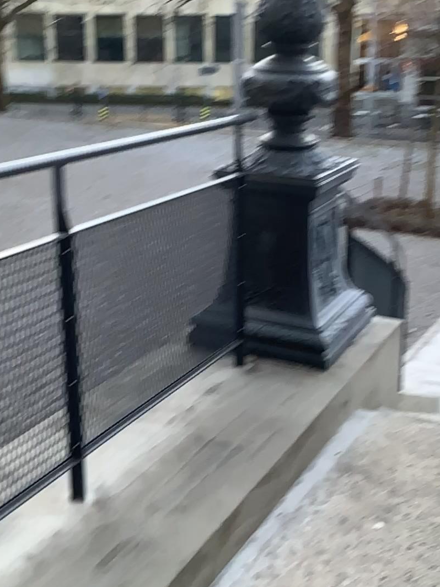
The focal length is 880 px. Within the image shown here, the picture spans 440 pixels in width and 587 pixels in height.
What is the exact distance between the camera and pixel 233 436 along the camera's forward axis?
2.98 m

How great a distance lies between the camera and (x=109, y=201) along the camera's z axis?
8.61ft

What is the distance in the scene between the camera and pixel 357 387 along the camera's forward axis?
3.75 metres

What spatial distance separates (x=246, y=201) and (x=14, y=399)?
150 centimetres

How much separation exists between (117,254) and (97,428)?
537 millimetres

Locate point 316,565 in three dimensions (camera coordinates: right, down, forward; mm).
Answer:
(279, 783, 2568)

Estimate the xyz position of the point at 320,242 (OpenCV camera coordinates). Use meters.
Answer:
(0.42, -0.22, 3.68)

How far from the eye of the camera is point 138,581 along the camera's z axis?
2.25 meters

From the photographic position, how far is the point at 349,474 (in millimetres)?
3077

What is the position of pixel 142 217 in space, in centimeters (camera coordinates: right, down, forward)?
(-25, -24, 277)

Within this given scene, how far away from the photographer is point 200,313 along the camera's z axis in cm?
322

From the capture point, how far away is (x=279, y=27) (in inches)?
132

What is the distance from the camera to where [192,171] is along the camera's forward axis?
3.02m

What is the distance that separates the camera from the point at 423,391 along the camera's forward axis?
4.08 metres
